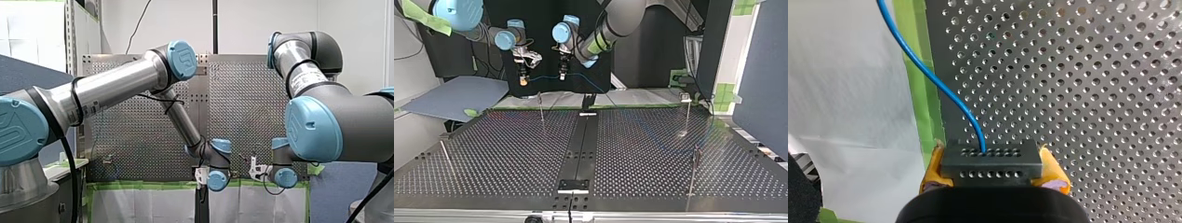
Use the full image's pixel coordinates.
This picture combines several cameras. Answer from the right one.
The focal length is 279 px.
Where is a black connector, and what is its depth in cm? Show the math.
Location: (992, 157)
Edge pixels: (941, 163), (1041, 163)
Apparent size = 1041 - 941 = 100 px
Actual size ≈ 3.9 cm
Distance = focal length × actual size / apparent size = 279 × 3.9 / 100 = 10.9 cm
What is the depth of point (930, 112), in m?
0.40
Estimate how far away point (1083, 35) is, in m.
0.31
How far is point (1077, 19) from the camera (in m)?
0.30
